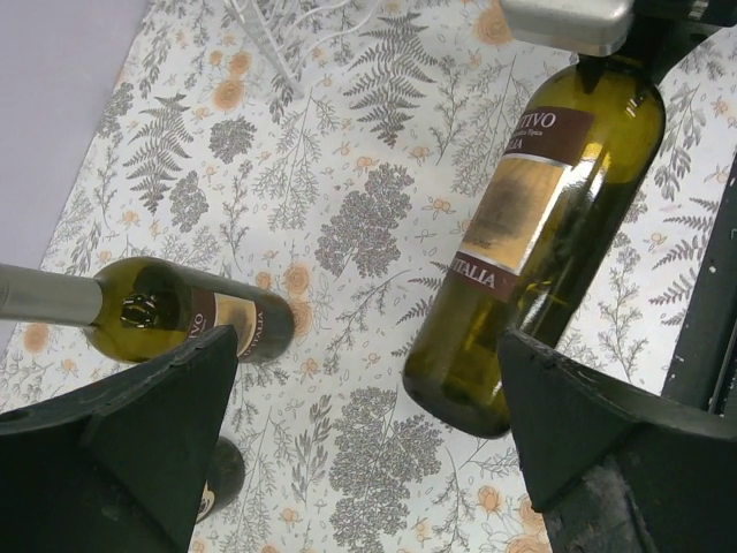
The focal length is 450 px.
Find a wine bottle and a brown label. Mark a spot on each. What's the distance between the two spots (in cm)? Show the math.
Wine bottle: pixel (226, 472), depth ≈ 42.6 cm
Brown label: pixel (548, 138), depth ≈ 22.4 cm
Gap across the image ≈ 34.1 cm
Depth gap = 42.6 - 22.4 = 20.2 cm
Straight-line distance = sqrt(gap across the image^2 + depth gap^2) = sqrt(34.1^2 + 20.2^2) = 39.6 cm
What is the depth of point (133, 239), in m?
0.54
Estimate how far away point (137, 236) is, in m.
0.54
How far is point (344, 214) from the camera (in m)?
0.47
